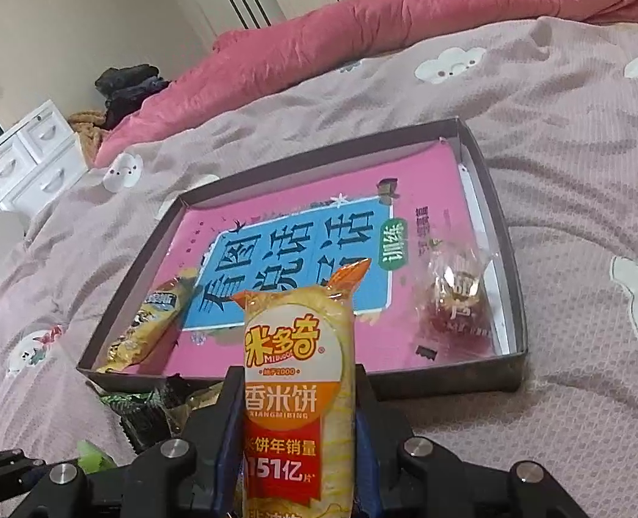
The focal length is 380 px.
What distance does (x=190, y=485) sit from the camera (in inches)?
2.62

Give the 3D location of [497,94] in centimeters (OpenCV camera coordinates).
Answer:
(17.4, -16.1, 31.1)

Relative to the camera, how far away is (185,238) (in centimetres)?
36.8

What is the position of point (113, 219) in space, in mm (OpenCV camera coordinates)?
(-293, -60, 479)

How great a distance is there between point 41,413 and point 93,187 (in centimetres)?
45.3

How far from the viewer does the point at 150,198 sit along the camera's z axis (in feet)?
1.55

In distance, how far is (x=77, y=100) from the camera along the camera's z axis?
1769mm

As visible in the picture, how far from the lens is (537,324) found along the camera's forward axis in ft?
0.55

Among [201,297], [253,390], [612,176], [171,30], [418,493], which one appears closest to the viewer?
[418,493]

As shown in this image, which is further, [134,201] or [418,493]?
[134,201]

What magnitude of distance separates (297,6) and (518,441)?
9.037ft

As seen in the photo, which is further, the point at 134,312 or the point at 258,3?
the point at 258,3

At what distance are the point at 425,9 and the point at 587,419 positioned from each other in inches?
27.86

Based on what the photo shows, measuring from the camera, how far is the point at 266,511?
0.274ft

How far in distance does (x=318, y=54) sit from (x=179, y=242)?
49.4 cm

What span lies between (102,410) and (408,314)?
231 millimetres

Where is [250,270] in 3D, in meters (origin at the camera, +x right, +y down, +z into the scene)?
(-0.054, 0.009, 0.291)

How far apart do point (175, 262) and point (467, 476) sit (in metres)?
0.33

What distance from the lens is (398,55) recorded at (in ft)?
1.54

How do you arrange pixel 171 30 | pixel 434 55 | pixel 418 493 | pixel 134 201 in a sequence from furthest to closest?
pixel 171 30, pixel 134 201, pixel 434 55, pixel 418 493

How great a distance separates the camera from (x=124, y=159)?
607 mm

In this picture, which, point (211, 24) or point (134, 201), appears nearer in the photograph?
point (134, 201)

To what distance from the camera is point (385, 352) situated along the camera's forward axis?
19.4 centimetres
